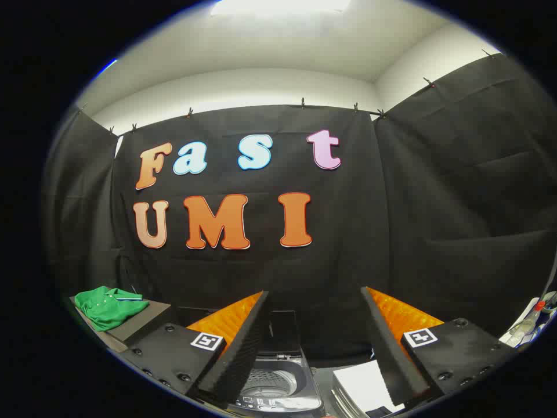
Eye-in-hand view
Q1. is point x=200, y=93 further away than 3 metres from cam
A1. No

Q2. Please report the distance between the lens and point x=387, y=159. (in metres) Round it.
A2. The depth is 1.06 metres.

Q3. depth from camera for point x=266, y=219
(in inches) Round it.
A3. Maybe 40 inches.

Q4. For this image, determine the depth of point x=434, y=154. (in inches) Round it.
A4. Roughly 28 inches.

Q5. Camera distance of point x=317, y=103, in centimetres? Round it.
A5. It's roughly 126 centimetres from the lens.

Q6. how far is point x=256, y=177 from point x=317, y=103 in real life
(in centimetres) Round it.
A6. ~88 centimetres

